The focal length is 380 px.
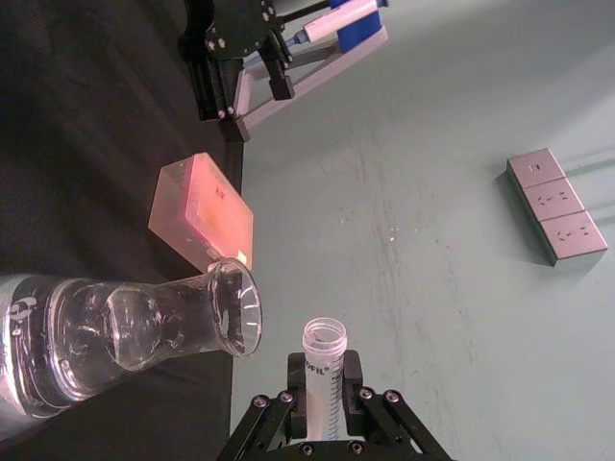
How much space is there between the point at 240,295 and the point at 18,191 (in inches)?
6.80

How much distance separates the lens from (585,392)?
60.0 centimetres

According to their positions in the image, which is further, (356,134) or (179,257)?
(356,134)

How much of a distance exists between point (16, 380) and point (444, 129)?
98.1 centimetres

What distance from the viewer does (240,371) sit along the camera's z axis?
816 millimetres

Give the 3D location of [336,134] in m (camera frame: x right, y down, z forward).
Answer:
(0.085, -0.270, 1.060)

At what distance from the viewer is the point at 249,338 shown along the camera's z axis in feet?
0.577

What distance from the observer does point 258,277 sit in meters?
0.917

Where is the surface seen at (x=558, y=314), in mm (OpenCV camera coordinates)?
(451, 149, 669)

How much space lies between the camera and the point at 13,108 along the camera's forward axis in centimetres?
25.0

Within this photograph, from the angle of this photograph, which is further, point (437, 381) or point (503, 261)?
point (503, 261)

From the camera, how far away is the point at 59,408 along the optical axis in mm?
177

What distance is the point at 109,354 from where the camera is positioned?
16.3cm

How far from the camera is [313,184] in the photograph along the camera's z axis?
3.275 ft

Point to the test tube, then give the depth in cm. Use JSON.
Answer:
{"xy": [323, 370], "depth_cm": 14.6}

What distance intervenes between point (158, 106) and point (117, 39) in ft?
0.237

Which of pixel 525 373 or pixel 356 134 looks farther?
pixel 356 134

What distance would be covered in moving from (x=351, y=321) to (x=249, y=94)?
0.485 metres
